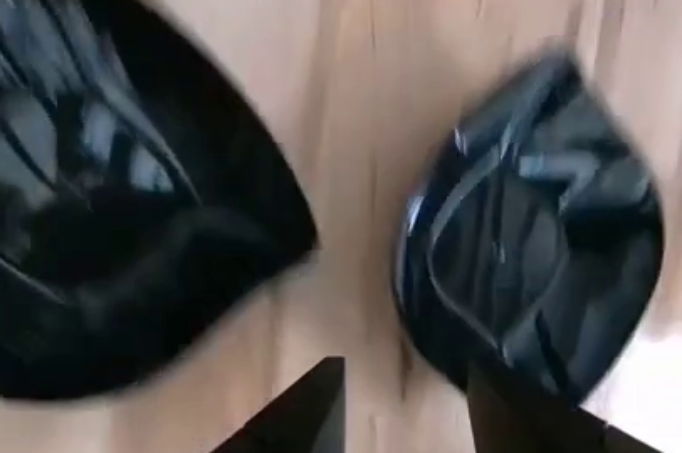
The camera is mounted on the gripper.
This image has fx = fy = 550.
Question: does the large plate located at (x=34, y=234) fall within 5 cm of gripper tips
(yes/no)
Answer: no

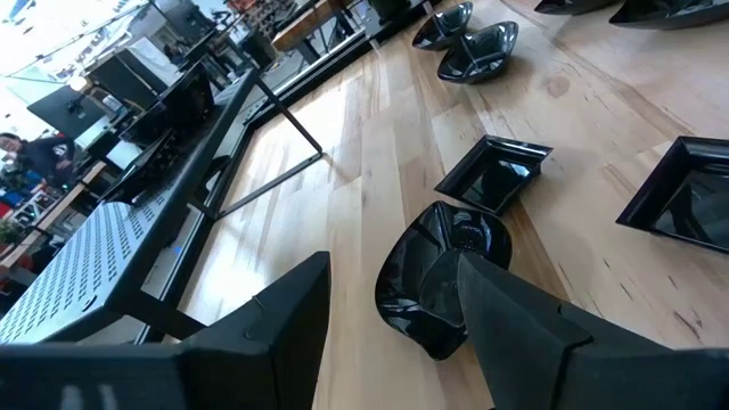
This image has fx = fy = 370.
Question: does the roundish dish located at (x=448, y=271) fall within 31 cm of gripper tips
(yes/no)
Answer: yes

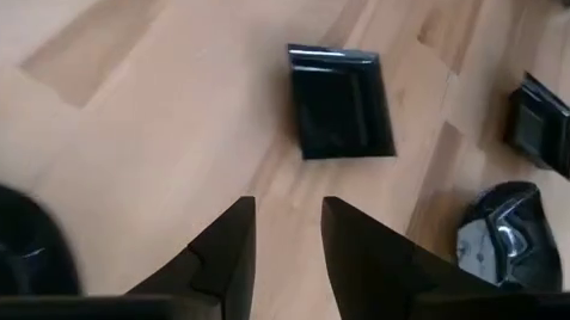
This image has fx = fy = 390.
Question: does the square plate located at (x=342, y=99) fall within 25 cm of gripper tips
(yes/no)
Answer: yes

